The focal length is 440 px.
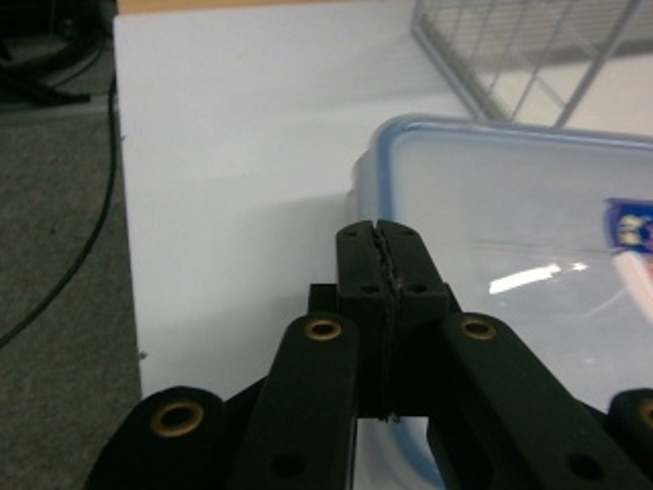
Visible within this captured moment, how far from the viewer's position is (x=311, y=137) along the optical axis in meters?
0.247

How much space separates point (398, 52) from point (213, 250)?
0.648 feet

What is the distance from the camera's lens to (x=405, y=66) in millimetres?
294

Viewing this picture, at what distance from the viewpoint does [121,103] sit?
0.256m

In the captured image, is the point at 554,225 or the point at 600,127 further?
the point at 600,127

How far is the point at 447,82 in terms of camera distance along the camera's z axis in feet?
0.942

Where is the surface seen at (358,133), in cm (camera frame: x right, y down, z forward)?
(1.8, -6.3, 25.1)

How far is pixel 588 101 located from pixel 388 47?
132 millimetres

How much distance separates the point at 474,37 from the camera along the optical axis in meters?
0.294

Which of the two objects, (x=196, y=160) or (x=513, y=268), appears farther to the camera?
(x=196, y=160)

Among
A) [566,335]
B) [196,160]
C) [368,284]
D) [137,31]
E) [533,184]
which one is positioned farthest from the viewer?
[137,31]

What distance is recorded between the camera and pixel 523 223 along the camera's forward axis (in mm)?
139

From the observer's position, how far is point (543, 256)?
5.20 inches

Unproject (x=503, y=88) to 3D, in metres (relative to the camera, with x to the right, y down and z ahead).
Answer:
(0.106, -0.094, 0.263)

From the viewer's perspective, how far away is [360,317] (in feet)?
0.262

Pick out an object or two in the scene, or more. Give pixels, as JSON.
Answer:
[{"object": "black cable", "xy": [84, 254]}]

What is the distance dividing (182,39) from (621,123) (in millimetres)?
280
